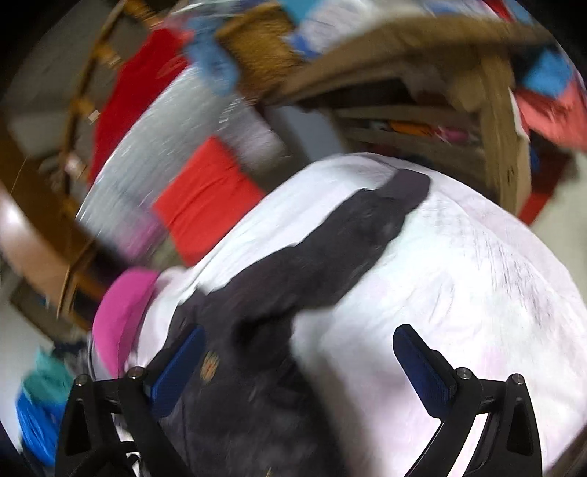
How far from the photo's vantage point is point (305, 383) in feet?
0.77

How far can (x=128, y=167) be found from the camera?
2.330 feet

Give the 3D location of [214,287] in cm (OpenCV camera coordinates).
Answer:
(-20.0, 7.0, 51.6)

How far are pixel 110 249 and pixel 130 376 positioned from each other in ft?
4.02

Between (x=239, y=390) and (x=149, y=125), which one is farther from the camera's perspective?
(x=149, y=125)

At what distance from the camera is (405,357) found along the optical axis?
3.70 inches

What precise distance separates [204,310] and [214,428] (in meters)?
0.26

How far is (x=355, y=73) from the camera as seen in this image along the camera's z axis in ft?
0.72

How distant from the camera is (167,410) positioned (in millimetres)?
64

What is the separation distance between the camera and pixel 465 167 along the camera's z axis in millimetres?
411

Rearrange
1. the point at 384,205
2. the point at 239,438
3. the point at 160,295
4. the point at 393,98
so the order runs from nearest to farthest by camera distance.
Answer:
the point at 239,438, the point at 384,205, the point at 393,98, the point at 160,295

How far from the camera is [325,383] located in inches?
9.29

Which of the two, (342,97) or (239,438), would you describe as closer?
(239,438)

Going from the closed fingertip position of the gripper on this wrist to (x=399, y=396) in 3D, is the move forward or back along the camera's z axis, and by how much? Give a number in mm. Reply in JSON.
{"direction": "forward", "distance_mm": 49}

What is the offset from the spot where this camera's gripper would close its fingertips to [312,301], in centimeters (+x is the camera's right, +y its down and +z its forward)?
(1.9, 2.1, 16.4)

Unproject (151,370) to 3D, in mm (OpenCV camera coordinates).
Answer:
(-58, 44, 68)

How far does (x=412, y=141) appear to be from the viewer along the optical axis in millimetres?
578

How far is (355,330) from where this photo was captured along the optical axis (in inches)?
10.11

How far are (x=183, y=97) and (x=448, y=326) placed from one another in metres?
1.02

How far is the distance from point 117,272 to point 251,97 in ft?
3.51

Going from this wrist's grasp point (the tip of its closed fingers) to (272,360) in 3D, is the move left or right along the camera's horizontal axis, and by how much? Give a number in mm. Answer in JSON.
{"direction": "left", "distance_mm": 32}

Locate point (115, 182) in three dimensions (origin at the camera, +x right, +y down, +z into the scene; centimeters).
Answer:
(-80.7, -33.5, 72.1)

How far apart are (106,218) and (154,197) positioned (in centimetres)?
29.9

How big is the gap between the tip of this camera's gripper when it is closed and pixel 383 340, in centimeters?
14.8

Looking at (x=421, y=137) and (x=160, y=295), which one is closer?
(x=421, y=137)

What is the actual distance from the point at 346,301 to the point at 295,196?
0.34 m

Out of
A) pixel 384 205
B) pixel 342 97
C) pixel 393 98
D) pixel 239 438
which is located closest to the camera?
pixel 239 438
